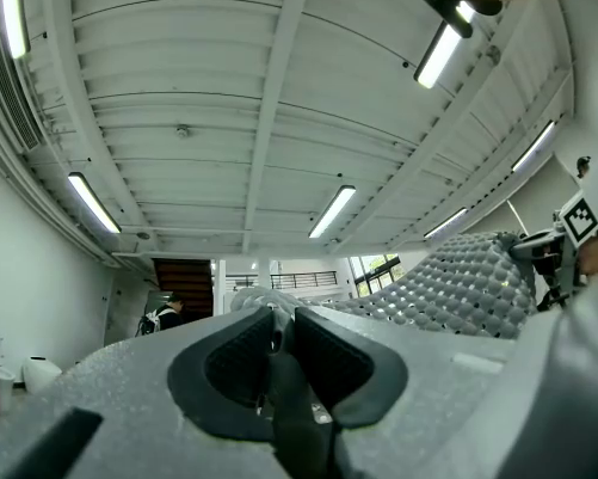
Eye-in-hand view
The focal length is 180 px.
For point (177,235) versus point (154,219), closer to the camera is point (154,219).
The range from the camera to point (371,180) is two hundred forty-one centimetres.
A straight line from point (371,180) to point (352,85) would be one hundred forty-one centimetres long.
The camera depth at point (202,307) is three hundred ninety-eight centimetres.
The front-to-back separation from point (352,85) back to point (332,174) is ninety-eight centimetres.
The direct distance between point (332,174) and point (177,235) works out to two hundred eighty-six centimetres.
In the real scene, point (154,219) and point (334,180) are separated by two hundred eighty-three centimetres, point to point.
The distance between the camera and point (334,180) comes out to two hundred twenty-nine centimetres.
